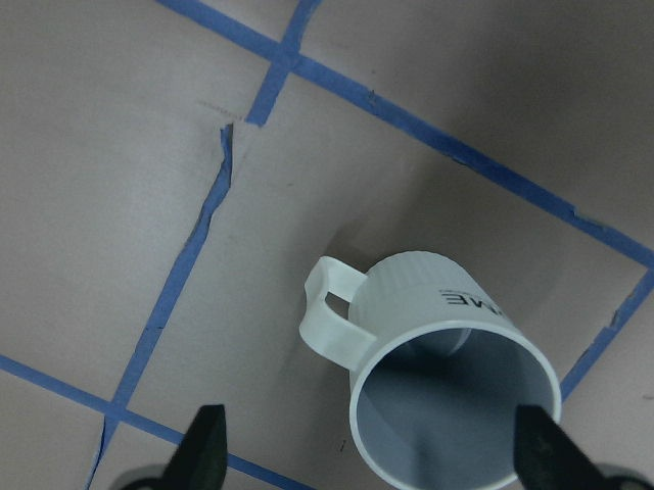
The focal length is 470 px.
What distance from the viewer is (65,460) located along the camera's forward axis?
30.8 cm

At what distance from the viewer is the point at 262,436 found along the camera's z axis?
303mm

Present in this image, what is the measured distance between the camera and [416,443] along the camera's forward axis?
0.745 feet

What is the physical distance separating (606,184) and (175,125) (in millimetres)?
233

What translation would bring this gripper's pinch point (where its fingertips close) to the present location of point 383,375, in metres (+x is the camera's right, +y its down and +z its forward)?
(0.018, 0.016, 0.111)

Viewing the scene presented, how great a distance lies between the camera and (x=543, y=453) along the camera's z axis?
0.125m

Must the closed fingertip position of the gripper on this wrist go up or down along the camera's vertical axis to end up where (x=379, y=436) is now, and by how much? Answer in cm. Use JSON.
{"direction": "down", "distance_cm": 2.8}

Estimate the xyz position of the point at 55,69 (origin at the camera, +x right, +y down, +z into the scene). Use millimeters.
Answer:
(-139, -90, 239)

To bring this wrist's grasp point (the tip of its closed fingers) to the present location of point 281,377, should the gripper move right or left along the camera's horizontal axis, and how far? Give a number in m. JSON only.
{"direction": "left", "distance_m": 0.042}

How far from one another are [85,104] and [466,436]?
0.254 m

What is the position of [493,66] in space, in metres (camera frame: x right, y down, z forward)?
(0.083, -0.091, 0.240)

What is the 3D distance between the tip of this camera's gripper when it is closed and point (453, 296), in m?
0.067

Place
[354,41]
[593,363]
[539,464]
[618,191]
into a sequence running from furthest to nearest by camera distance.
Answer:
1. [593,363]
2. [618,191]
3. [354,41]
4. [539,464]

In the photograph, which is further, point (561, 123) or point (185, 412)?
point (185, 412)

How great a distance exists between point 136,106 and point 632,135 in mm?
260

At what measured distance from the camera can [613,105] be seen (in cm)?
24.5

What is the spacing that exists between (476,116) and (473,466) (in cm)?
17.0

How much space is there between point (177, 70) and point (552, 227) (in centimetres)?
21.7

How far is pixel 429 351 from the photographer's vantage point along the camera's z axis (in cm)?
28.1

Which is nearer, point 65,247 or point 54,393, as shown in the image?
point 65,247

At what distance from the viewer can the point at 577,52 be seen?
0.781 feet

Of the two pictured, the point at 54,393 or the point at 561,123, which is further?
the point at 54,393

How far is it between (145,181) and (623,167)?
258 millimetres

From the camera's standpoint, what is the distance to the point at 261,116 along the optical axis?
0.246m

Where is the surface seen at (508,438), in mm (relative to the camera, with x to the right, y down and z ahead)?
(81, 87, 215)

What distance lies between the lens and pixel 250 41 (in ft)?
0.774

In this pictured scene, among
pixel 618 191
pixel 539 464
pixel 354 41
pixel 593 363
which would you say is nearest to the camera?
pixel 539 464
